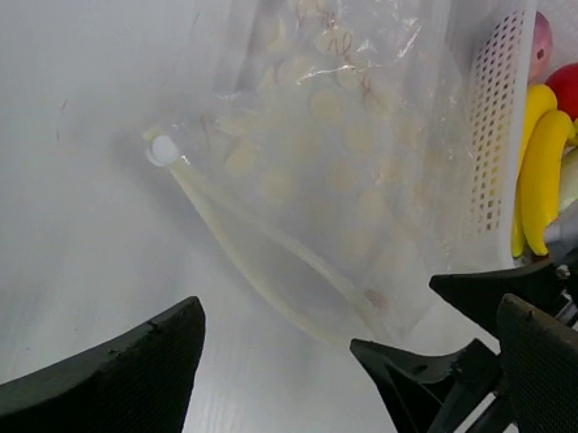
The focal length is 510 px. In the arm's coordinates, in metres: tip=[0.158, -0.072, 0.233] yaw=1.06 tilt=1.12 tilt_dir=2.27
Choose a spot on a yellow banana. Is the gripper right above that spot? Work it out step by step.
Yellow banana: pixel (538, 189)
Where the gripper would land: (147, 308)
Error right in the image: about 0.346 m
Error up in the image: about 0.113 m
Image right, in the arm's axes = (cos(yaw), sin(yaw)) = (cos(1.06), sin(1.06)) = (0.489, 0.872)
Image up, in the arm's axes = (-sin(yaw), cos(yaw)) = (-0.872, 0.489)
Move = error right * image right + error up * image up = 0.346 * (0.489, 0.872) + 0.113 * (-0.872, 0.489) = (0.071, 0.357) m
Goal = tip + move = (0.158, -0.072) + (0.071, 0.357) = (0.229, 0.285) m
Distance to move = sqrt(0.071^2 + 0.357^2) = 0.364 m
Lined up (within 0.02 m)? 0.364 >= 0.02, so no
